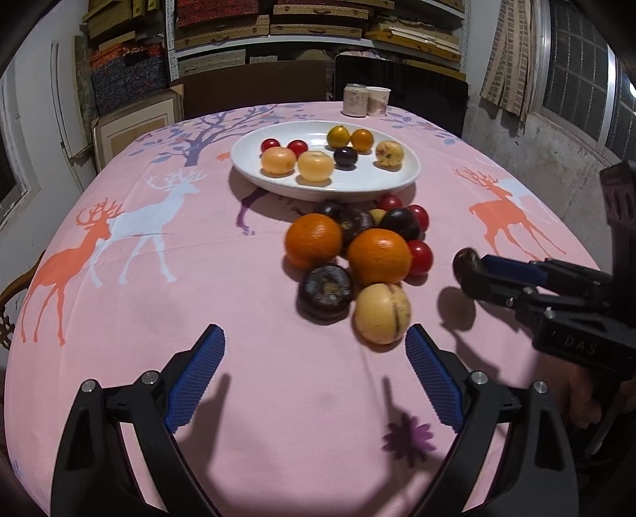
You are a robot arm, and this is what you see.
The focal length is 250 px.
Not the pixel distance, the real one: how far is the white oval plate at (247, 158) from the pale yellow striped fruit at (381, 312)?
27.0 cm.

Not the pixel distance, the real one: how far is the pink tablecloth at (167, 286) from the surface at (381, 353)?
17.5 cm.

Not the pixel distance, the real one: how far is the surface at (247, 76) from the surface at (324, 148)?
114.2 cm.

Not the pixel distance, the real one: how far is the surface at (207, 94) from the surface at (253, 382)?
145.4 cm.

